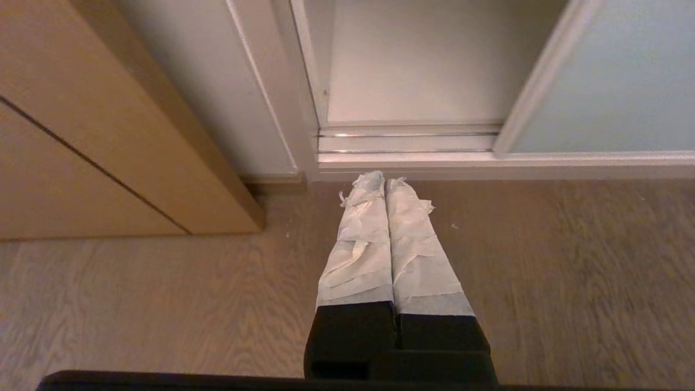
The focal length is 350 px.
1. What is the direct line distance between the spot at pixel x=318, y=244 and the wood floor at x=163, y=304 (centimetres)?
34.1
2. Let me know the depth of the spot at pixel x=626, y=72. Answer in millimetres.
529
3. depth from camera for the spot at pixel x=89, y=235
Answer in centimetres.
76.9
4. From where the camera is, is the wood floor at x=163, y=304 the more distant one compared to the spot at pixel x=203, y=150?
Yep
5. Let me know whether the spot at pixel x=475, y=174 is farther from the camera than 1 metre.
Nope
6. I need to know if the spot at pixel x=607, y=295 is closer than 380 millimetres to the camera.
Nope
